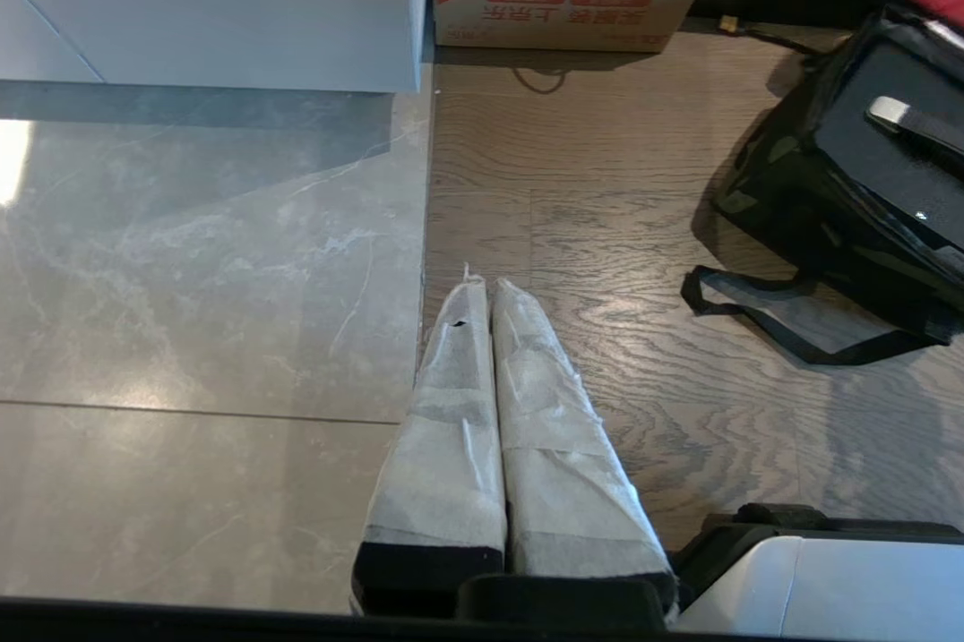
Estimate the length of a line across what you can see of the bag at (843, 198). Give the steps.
Real size ≈ 34.7 cm
Opposite edges: (843, 47), (843, 363)
Size in the image = 363 - 47 = 316 px
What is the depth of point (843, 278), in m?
0.648
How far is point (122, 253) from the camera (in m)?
0.695
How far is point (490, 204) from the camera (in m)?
0.711
